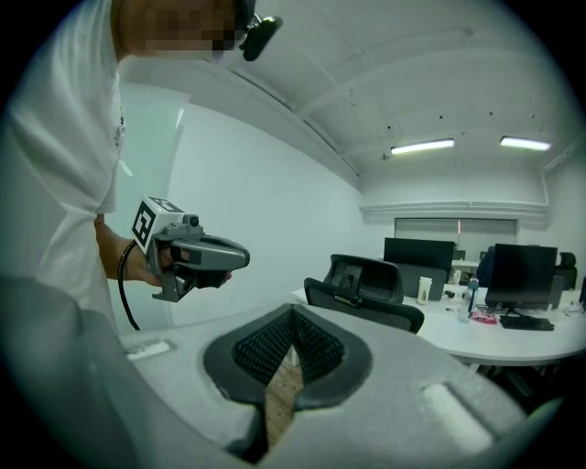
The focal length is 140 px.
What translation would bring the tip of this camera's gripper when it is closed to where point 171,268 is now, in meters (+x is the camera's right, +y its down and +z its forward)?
(-0.172, -0.003, 0.051)

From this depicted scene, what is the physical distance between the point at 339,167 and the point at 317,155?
877 mm

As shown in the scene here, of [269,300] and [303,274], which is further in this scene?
[303,274]

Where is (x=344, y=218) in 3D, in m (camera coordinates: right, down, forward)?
(1.139, -0.358, 3.033)

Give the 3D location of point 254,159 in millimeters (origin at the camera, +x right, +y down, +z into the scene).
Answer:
(-507, -926, 1560)

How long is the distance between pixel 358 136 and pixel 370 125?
1.363ft

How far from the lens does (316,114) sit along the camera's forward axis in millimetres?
2261

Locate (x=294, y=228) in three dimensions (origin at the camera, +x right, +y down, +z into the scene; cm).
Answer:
(-0.6, -8.1, 199.8)

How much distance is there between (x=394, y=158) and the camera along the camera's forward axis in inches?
118.33

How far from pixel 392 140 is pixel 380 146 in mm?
295

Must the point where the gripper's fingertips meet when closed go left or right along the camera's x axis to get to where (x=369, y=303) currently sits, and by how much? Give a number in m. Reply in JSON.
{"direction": "right", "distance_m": 0.262}

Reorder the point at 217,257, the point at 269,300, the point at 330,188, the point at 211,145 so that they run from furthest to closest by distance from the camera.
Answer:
the point at 330,188
the point at 269,300
the point at 211,145
the point at 217,257

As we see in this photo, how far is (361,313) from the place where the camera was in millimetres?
442

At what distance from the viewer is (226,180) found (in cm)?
134.2

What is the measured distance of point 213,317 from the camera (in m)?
1.216

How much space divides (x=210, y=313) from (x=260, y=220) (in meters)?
1.194

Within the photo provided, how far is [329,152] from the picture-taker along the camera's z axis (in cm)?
293.3

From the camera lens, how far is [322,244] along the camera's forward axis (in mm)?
2449

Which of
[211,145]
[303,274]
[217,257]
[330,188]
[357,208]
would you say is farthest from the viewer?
[357,208]

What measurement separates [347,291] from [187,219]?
1.584ft

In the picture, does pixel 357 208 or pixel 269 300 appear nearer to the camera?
pixel 269 300

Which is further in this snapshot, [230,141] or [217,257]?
[230,141]

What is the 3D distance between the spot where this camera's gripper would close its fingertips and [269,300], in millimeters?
1802

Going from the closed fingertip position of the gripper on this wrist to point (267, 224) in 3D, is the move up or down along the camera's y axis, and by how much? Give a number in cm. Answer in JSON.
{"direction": "up", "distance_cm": 16.9}

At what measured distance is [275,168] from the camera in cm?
178.0

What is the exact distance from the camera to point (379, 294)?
0.455 m

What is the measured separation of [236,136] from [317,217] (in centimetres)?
170.3
